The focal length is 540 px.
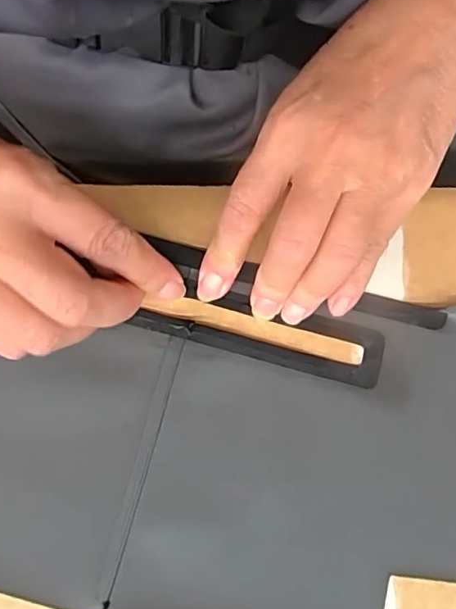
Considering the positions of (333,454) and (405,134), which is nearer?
(405,134)

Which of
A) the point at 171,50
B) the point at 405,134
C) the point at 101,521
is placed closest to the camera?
the point at 405,134

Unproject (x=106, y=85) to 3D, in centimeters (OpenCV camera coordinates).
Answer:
(-6.2, -11.2, 27.7)

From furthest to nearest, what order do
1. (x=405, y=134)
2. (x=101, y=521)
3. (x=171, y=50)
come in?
1. (x=171, y=50)
2. (x=101, y=521)
3. (x=405, y=134)

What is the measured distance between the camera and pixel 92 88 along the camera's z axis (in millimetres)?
278

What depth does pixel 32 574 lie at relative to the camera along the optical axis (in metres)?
0.235

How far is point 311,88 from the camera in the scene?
21.8cm

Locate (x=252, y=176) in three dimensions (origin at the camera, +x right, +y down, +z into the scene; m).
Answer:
(0.011, -0.055, 0.231)

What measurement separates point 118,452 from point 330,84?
0.181m

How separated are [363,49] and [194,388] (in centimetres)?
16.3

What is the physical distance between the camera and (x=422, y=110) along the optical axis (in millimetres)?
217

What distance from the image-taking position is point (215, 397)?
0.255 meters

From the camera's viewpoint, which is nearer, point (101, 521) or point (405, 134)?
point (405, 134)

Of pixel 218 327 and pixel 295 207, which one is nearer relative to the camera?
pixel 295 207

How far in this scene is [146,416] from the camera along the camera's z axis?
250mm

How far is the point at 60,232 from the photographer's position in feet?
0.710

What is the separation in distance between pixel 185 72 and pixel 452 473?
0.231 meters

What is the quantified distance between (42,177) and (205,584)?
18.0 centimetres

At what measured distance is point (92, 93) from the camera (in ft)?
0.912

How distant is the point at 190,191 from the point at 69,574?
0.601ft

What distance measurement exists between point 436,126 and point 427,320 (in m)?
0.091

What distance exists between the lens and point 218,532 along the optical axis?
240 millimetres

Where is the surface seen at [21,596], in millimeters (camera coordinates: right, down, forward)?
(-86, 121, 232)
